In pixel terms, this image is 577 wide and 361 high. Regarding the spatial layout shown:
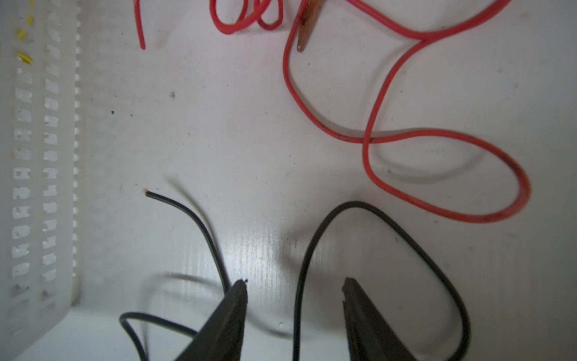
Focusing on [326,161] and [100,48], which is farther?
[100,48]

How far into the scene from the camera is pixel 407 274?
10.3cm

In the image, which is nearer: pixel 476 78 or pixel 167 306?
pixel 476 78

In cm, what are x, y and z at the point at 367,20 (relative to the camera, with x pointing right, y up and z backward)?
(3.8, 7.7, -10.7)

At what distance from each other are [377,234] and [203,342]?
0.282ft

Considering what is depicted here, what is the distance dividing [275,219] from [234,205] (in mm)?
27

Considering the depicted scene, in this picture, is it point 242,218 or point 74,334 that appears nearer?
point 242,218

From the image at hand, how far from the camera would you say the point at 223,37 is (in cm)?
12.6

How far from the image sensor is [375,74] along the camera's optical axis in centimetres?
10.6

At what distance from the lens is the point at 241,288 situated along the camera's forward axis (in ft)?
0.275

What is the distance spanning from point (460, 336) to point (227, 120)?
163 millimetres

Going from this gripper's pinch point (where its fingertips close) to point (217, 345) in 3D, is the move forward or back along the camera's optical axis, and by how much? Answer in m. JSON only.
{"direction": "back", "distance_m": 0.034}

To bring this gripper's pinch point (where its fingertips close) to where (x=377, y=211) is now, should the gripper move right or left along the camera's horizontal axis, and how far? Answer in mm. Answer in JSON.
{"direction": "right", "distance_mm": 43}

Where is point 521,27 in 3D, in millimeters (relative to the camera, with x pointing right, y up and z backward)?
(103, 63, -92)

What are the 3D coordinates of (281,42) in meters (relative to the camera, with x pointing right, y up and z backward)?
(-0.009, 0.073, -0.118)

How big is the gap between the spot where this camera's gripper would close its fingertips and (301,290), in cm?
2.4

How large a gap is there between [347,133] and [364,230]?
0.163ft

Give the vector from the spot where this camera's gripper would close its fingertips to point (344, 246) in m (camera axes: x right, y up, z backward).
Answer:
(0.028, 0.014, -0.016)

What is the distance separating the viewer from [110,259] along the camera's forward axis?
0.472 ft

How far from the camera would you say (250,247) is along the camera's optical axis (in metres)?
0.122

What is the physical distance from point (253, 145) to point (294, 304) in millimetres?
90

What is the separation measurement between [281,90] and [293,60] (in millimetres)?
17

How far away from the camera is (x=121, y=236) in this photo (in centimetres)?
14.2

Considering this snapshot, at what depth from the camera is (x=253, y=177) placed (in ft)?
0.399

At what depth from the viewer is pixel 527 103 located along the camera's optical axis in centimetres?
9.1
